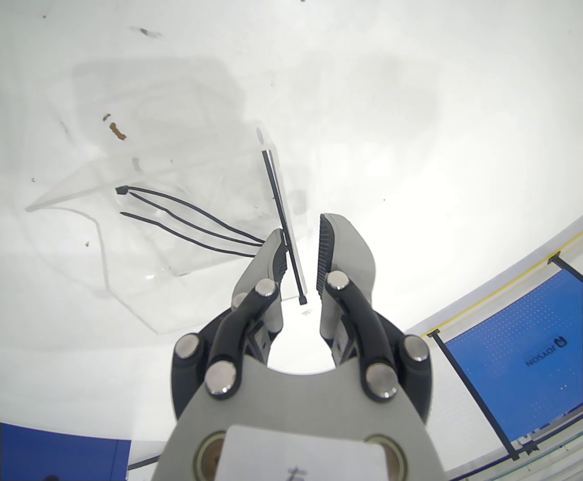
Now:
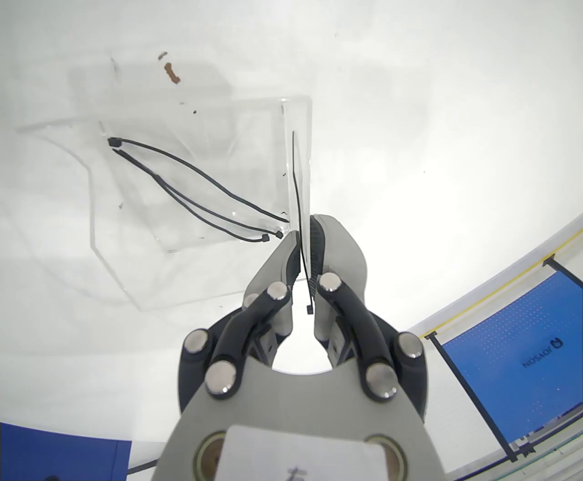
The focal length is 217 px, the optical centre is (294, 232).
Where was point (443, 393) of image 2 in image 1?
[445, 391]
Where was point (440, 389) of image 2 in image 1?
[442, 387]
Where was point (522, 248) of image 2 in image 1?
[507, 262]
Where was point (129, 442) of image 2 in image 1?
[129, 442]
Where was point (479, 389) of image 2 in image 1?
[482, 387]
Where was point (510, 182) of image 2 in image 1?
[486, 203]
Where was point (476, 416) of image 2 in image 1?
[478, 414]
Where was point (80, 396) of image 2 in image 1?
[78, 402]
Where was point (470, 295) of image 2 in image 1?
[473, 293]
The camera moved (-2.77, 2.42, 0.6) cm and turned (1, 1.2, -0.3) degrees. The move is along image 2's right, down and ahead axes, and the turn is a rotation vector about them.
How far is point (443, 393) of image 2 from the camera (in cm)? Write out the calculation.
In image 1: (445, 391)
Lens distortion: too large to triangulate
Depth by eye ≈ 210.9 cm
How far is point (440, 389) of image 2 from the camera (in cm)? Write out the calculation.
In image 1: (442, 387)
Lens distortion: too large to triangulate
Depth by eye ≈ 214.8 cm
